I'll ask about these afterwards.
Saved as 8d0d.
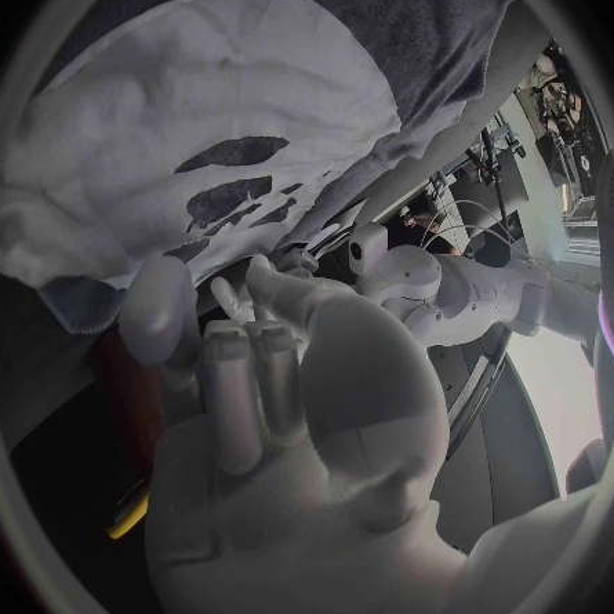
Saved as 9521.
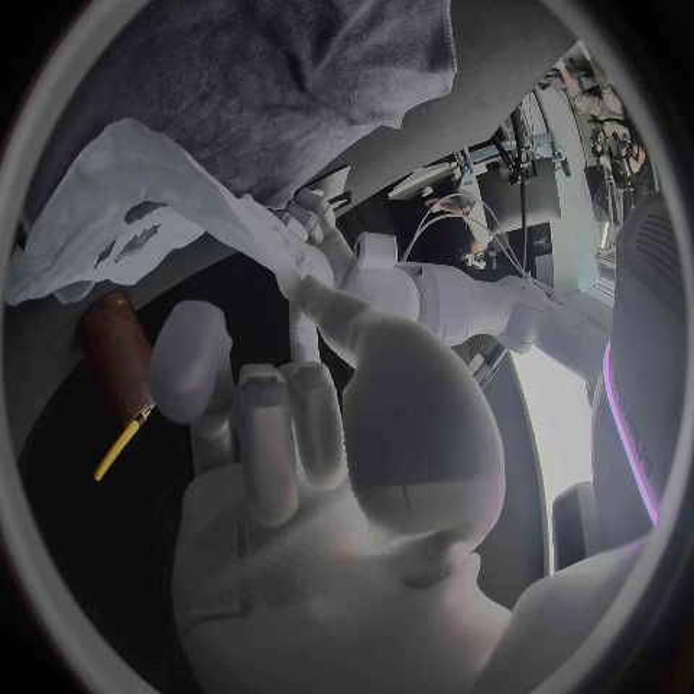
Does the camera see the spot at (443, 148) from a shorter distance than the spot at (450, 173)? Yes
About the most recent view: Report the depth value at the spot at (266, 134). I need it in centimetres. 12.1 centimeters
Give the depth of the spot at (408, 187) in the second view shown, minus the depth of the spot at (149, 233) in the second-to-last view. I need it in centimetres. 119.8 centimeters
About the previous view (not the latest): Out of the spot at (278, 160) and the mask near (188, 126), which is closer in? The mask near (188, 126)
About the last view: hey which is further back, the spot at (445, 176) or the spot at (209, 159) The spot at (445, 176)
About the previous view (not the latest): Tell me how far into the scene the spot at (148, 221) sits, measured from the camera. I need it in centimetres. 6.5 centimeters
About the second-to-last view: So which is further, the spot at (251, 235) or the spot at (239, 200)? The spot at (251, 235)
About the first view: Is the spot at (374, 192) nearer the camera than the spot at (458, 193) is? Yes
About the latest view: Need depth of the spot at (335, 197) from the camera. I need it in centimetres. 43.1 centimeters
